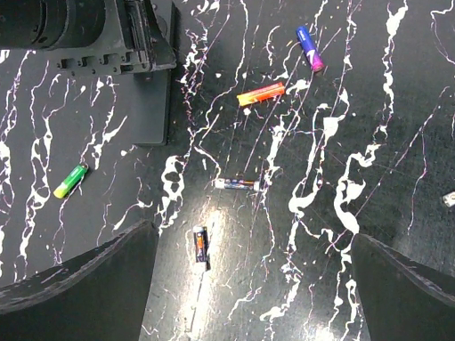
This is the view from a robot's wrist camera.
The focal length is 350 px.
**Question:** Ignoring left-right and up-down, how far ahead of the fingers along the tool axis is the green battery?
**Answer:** Around 178 millimetres to go.

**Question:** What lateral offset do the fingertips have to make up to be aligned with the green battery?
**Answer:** Roughly 181 millimetres left.

